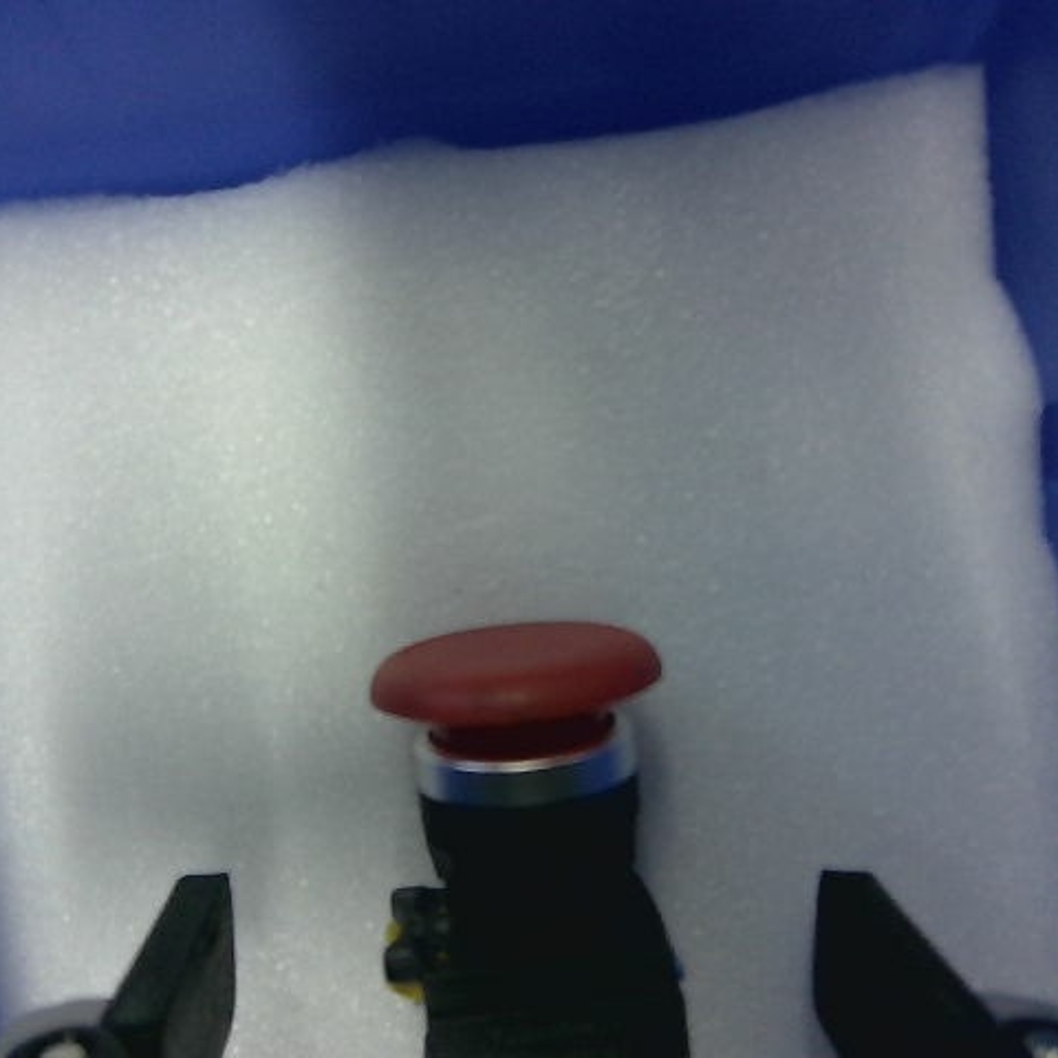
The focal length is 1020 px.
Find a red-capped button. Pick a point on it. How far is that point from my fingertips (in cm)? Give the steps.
Where the fingertips would meet: pixel (534, 899), depth ~ 16.0 cm
Red-capped button: pixel (554, 671), depth ~ 12.6 cm
Ahead = object depth - fingertip depth = 12.6 - 16.0 = -3.4 cm
Right of the fingertips ~ 0.0 cm
Down from the fingertips ~ -4.0 cm
Straight-line distance = sqrt(ahead**2 + right**2 + down**2) = sqrt((-3.4)**2 + 0.0**2 + (-4.0)**2) = 5.2 cm
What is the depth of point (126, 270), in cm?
15.6
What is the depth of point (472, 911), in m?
0.133
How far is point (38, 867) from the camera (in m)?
0.157
